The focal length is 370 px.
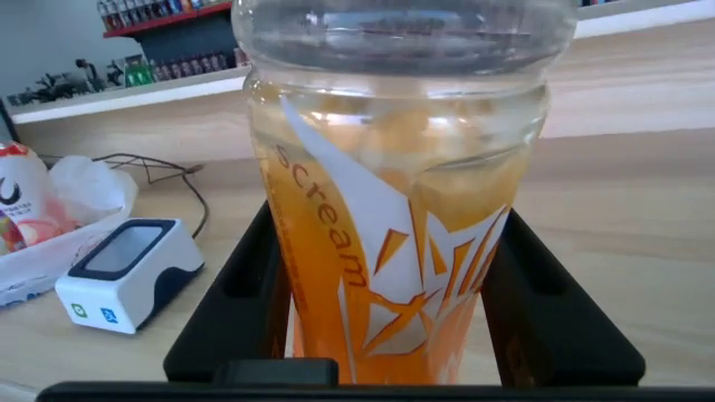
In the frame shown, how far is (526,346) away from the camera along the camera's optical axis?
0.244 ft

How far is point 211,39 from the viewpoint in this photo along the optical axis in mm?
2393

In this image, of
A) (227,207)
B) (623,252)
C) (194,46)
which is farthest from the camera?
(194,46)

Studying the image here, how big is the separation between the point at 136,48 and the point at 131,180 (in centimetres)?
252.5

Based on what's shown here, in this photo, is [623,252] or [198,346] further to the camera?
[623,252]

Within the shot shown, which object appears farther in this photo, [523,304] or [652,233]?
[652,233]

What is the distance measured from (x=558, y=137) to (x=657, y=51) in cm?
15.0

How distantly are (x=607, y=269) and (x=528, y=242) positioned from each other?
0.287 meters

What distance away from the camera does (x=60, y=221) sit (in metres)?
0.489

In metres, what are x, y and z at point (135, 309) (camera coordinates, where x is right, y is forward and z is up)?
(-0.212, 0.355, -0.107)

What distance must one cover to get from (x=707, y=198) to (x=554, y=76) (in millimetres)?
232

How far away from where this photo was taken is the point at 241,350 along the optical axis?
69 millimetres

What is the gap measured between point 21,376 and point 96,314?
3.59 inches

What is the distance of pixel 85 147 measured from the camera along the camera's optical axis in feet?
3.054

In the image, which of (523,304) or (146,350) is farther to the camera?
(146,350)

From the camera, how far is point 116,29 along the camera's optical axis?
7.494ft

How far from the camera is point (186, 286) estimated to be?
42.0cm

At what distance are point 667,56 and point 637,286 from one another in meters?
0.339

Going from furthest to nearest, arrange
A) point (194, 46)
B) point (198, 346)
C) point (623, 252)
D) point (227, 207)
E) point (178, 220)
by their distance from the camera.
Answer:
point (194, 46), point (227, 207), point (178, 220), point (623, 252), point (198, 346)

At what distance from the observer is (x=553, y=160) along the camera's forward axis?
0.496 m

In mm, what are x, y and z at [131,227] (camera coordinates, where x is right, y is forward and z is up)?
(-262, 430, -33)

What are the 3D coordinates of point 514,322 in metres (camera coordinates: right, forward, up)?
(0.036, 0.081, -0.027)

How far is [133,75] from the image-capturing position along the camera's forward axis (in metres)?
2.199
